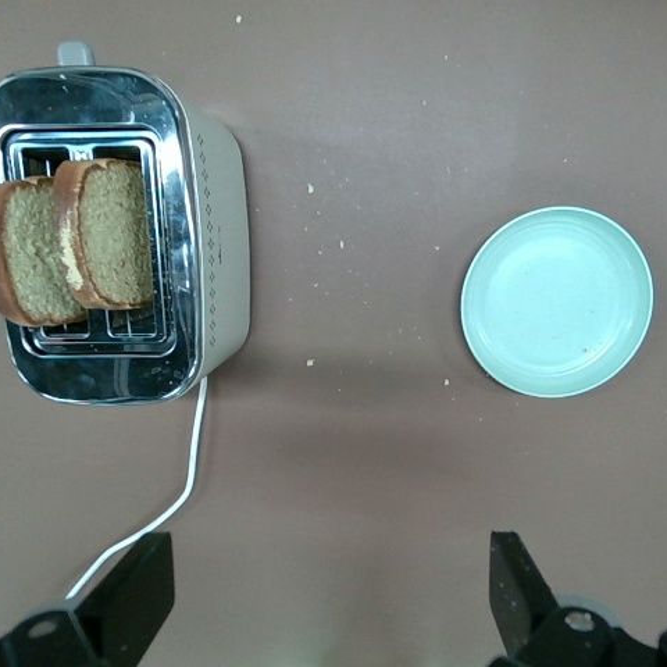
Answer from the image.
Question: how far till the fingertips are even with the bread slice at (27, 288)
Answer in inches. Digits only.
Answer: 8

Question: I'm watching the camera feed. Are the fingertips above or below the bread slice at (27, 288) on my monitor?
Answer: below

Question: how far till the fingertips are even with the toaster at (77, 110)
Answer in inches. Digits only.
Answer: 9

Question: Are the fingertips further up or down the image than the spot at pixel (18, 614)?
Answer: up

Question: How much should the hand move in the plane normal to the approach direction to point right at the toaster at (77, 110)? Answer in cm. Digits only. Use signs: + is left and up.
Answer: (19, 20)

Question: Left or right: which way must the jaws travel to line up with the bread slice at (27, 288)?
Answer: left

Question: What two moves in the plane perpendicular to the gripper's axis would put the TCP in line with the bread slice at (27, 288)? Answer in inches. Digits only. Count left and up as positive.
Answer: (9, 3)

